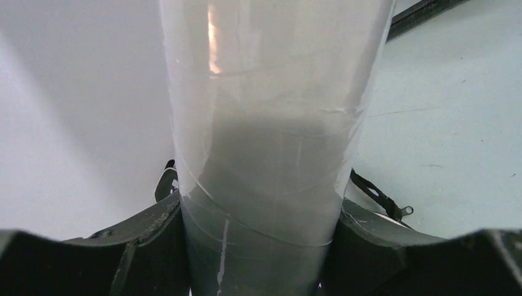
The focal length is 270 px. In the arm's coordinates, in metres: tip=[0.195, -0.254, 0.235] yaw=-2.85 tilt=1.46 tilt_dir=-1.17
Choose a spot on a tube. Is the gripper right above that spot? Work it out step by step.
Tube: at (271, 123)
Where the gripper would land: (399, 239)
Offset right in the picture ≈ 0.065 m (as if seen from straight overhead; perspective puts the point's pixel left of the landing spot)
Offset up in the picture ≈ -0.027 m (as if seen from straight overhead; perspective puts the point's pixel above the landing spot)
Picture right, in the arm's axes = (cos(yaw), sin(yaw)) = (cos(-2.85), sin(-2.85)) = (-0.958, -0.287)
Picture up, in the arm's axes = (-sin(yaw), cos(yaw)) = (0.287, -0.958)
Move = offset right × picture right + offset up × picture up = 0.065 × (-0.958, -0.287) + (-0.027) × (0.287, -0.958) = (-0.070, 0.007) m
Target = tip + move = (0.195, -0.254) + (-0.070, 0.007) = (0.125, -0.247) m
Distance to move = √((-0.070)² + 0.007²) = 0.070 m
Lined up (within 0.02 m)? 0.070 ≥ 0.02, so no
